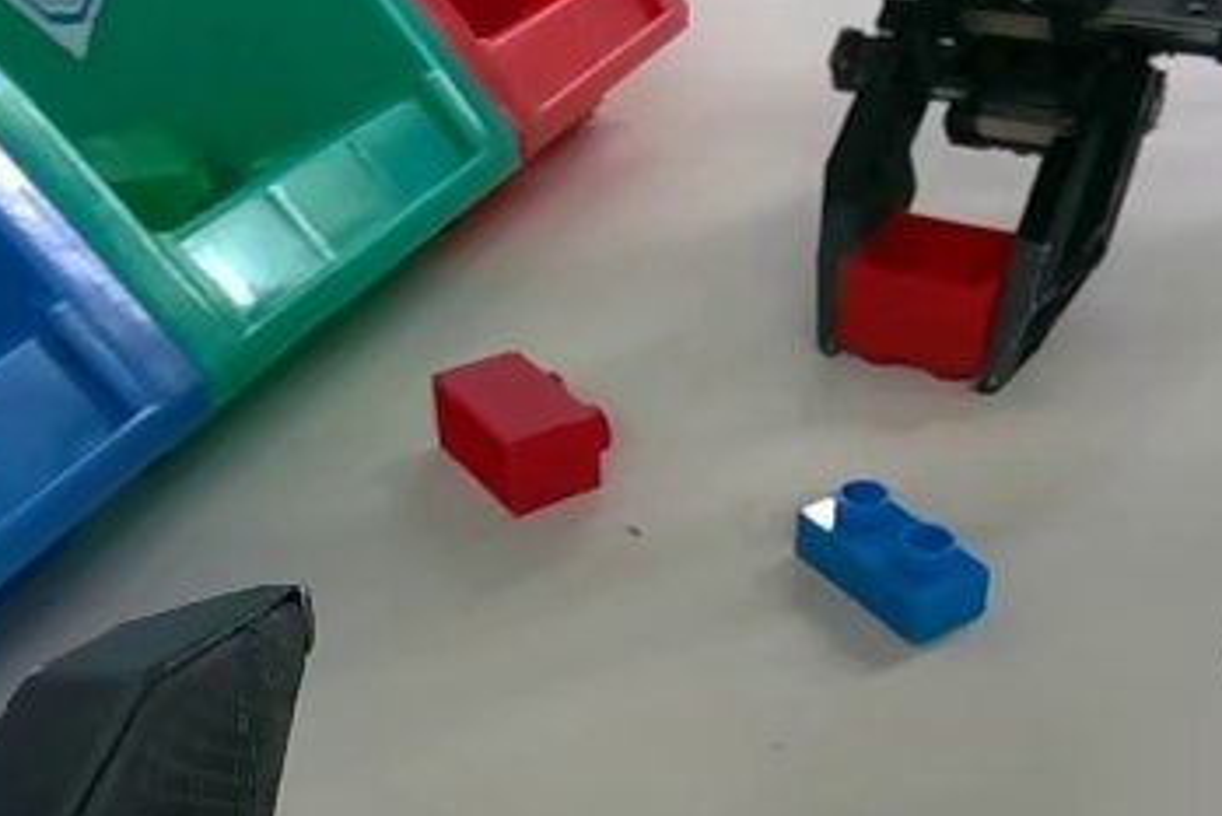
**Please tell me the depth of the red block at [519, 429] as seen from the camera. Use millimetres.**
239 mm.

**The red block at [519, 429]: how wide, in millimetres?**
23 mm.

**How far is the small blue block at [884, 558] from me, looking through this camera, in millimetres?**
216 mm.

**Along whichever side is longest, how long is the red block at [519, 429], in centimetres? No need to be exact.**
3 cm.

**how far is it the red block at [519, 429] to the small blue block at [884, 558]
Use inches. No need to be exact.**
3 in.

